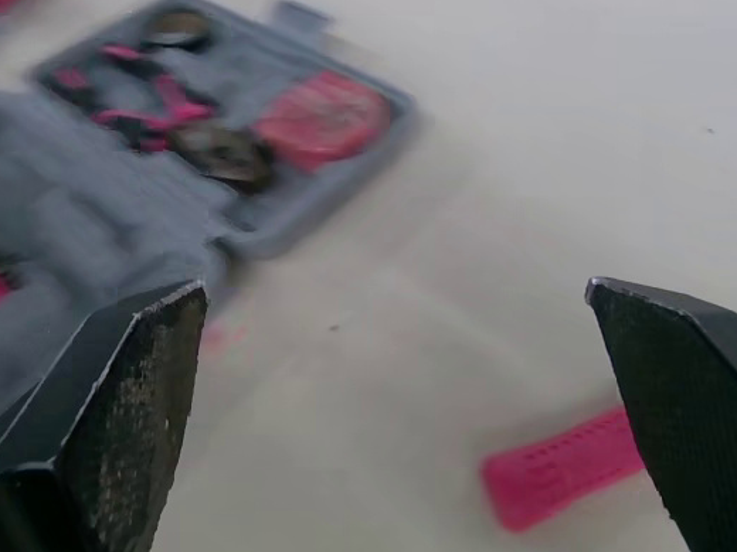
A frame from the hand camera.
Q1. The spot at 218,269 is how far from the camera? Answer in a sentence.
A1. That's 22.5 centimeters.

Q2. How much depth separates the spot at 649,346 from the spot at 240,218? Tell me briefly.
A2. 15.7 centimeters, approximately.

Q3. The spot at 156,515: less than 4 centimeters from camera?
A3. No.

